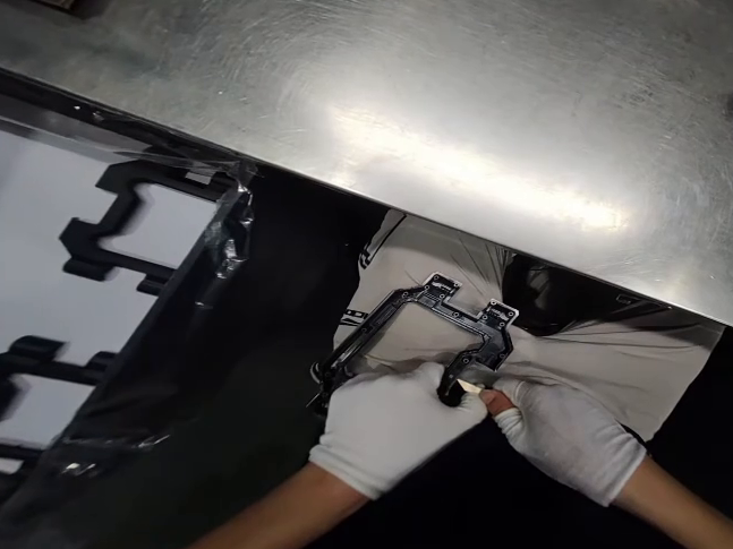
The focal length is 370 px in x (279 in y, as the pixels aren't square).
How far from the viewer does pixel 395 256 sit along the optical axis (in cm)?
39.7

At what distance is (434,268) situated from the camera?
0.375 meters

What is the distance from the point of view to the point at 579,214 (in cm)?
22.8

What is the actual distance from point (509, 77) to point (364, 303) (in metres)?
0.321

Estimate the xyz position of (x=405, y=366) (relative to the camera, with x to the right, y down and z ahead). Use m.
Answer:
(0.040, 0.122, 0.398)

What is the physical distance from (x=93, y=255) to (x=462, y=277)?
39.2 cm

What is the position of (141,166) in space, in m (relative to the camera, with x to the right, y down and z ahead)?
(-0.216, -0.151, 0.489)

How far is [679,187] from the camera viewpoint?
0.211m

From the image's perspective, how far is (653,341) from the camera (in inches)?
13.58

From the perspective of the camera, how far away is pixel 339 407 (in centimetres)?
34.2

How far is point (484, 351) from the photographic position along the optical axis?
354 mm

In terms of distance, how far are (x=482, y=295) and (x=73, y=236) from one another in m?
0.433

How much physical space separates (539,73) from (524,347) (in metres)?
0.339

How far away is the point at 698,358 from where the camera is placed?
34.3cm

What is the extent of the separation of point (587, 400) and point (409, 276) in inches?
8.73

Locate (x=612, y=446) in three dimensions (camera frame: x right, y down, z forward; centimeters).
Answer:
(16.9, 16.8, 23.6)

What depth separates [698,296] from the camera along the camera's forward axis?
0.731 ft
